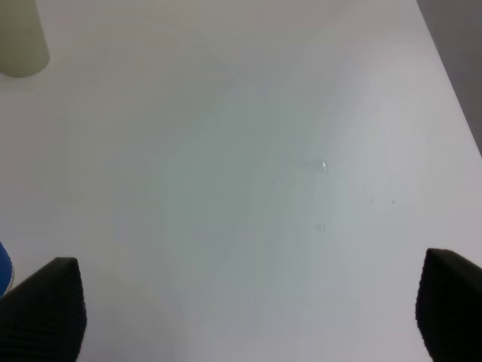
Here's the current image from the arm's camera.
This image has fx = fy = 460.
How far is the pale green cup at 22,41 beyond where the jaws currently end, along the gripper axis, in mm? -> 362 mm.
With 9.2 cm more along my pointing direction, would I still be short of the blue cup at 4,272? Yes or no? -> Yes.
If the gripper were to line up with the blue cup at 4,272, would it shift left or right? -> Left.
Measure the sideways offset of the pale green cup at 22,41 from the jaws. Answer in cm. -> Left: 20.0 cm.
